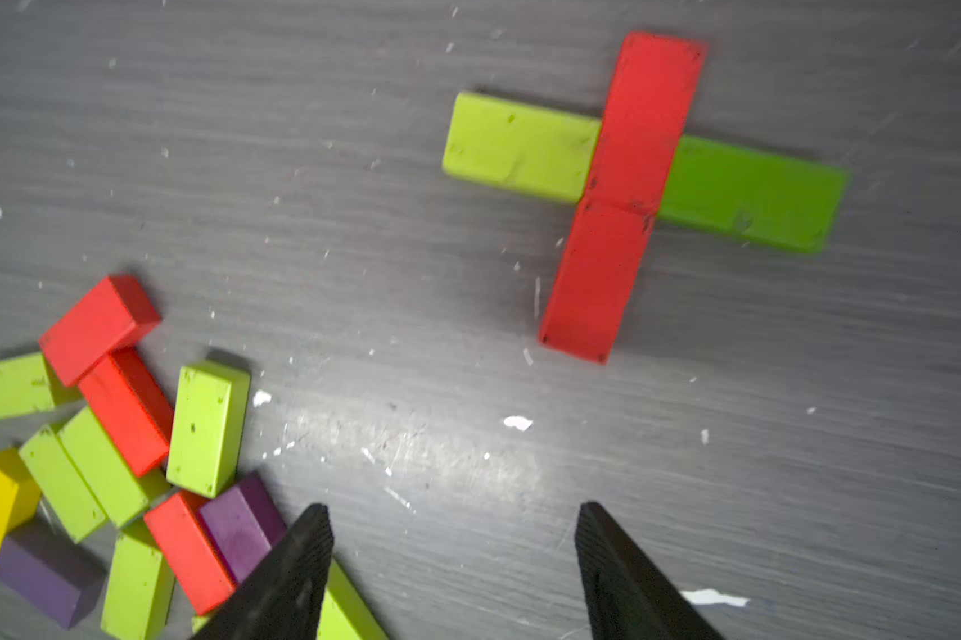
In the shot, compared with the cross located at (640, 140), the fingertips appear lower.
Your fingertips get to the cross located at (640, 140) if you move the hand 7 cm right, 8 cm up and 10 cm forward.
